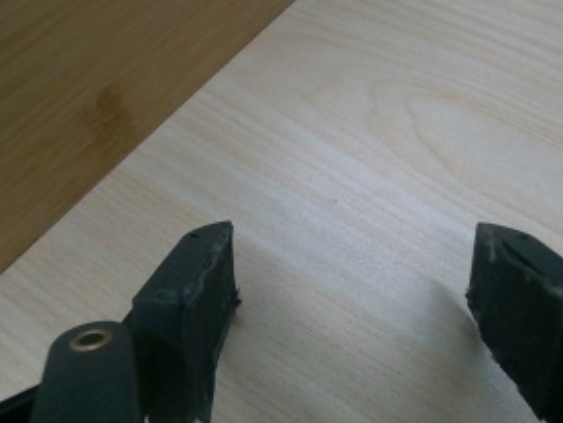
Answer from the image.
please estimate depth for the box wall at (37, 102)
1) 2.1 inches
2) 7.6 inches
3) 4.0 inches
3) 4.0 inches
please estimate depth for the point at (177, 393)
1) 2.6 inches
2) 0.3 inches
3) 0.6 inches
4) 1.3 inches
1) 2.6 inches
please estimate depth for the point at (344, 232)
1) 9.4 inches
2) 6.6 inches
3) 13.4 inches
4) 4.6 inches
4) 4.6 inches
please estimate depth for the point at (374, 43)
1) 10.1 inches
2) 6.1 inches
3) 16.6 inches
4) 3.7 inches
2) 6.1 inches
